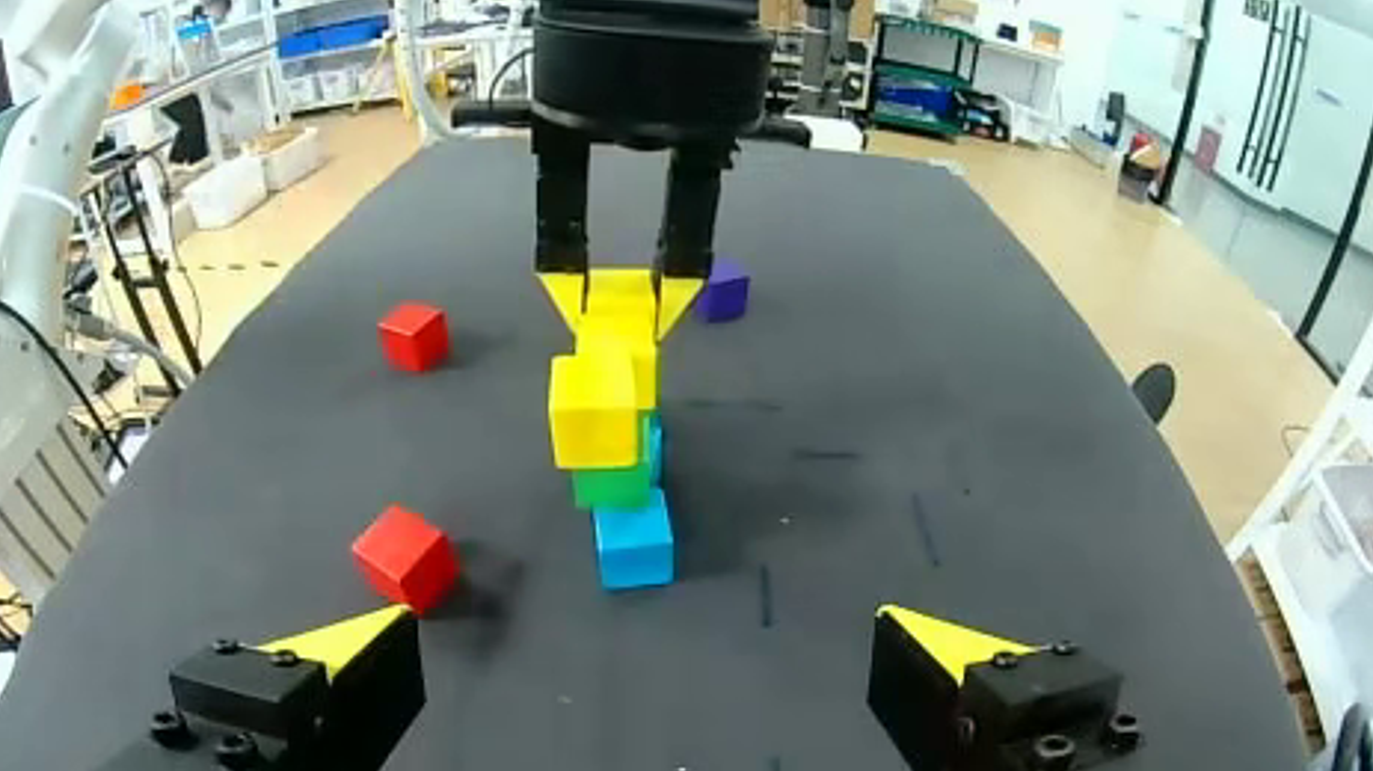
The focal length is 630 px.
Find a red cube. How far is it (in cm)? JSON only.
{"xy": [401, 553], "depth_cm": 22.9}
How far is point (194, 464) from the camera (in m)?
0.292
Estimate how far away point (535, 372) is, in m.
0.368
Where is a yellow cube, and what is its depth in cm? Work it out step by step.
Position in the image: (594, 386)
Opposite edges: (590, 355), (597, 467)
Size in the image = √((597 - 590)² + (467 - 355)²) = 112 px
Real size ≈ 4.1 cm
Distance from the camera = focal length · real size / size in the image = 630 · 4.1 / 112 = 23.1 cm
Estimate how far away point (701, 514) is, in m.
0.290
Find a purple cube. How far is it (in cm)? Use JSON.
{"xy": [725, 298], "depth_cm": 40.6}
